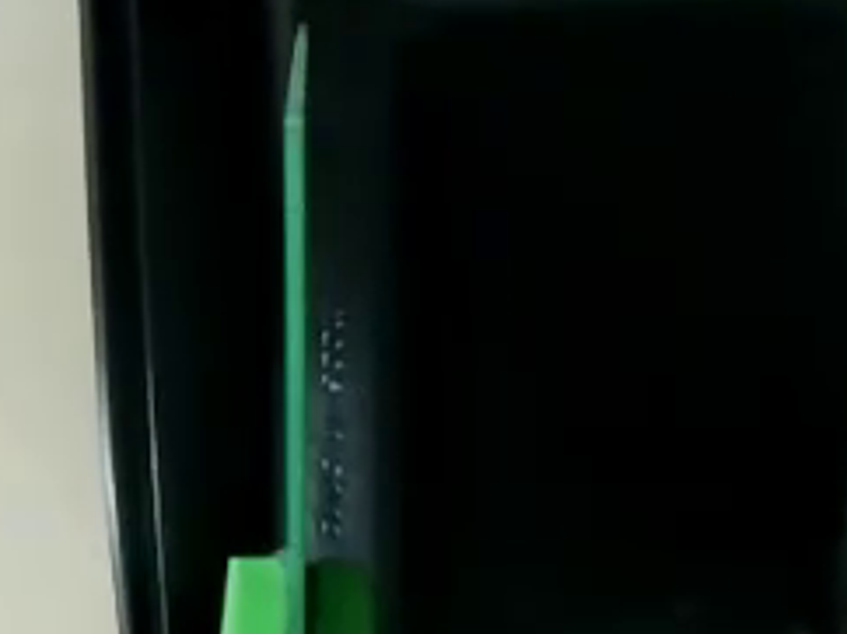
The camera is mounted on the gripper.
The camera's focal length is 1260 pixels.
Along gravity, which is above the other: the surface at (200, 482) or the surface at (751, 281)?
surface at (200, 482)
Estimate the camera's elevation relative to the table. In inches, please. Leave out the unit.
4.6
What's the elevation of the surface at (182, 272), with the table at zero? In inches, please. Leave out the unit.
0.9
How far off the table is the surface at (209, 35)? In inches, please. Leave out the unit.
0.6
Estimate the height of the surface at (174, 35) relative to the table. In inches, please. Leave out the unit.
0.9
